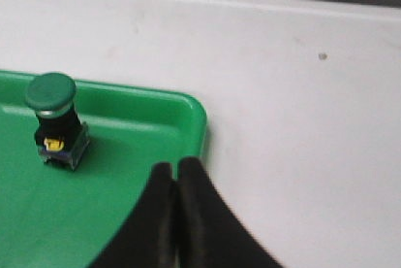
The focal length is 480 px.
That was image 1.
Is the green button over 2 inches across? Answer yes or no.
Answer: no
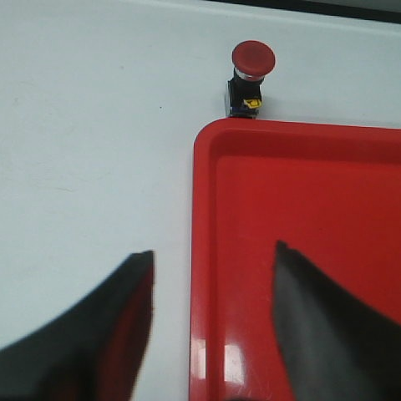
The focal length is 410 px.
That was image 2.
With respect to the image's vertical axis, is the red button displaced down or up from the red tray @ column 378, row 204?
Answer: up
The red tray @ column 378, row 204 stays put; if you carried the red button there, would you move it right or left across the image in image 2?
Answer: right
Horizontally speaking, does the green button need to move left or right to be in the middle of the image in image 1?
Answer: right
